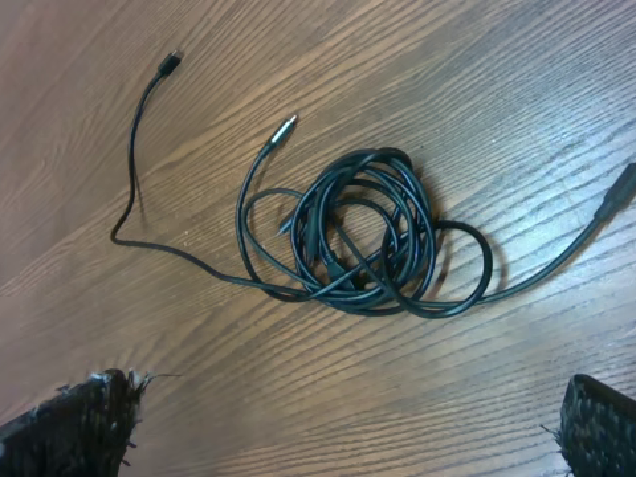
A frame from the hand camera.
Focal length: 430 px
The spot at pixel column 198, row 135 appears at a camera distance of 16.4 inches.
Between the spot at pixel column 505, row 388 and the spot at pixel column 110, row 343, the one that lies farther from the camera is the spot at pixel column 110, row 343.
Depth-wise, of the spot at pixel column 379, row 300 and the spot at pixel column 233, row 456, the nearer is the spot at pixel column 379, row 300.
